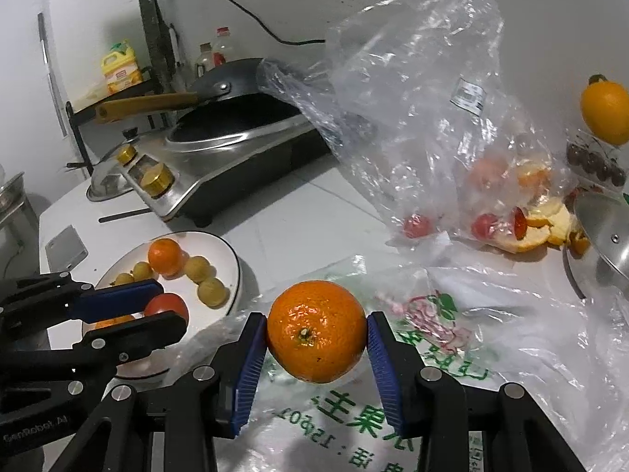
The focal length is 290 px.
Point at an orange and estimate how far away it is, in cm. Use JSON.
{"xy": [316, 320], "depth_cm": 10.5}
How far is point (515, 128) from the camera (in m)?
0.219
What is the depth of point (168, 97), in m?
0.329
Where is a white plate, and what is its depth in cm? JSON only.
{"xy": [209, 246], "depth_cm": 27.9}
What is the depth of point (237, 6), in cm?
57.3
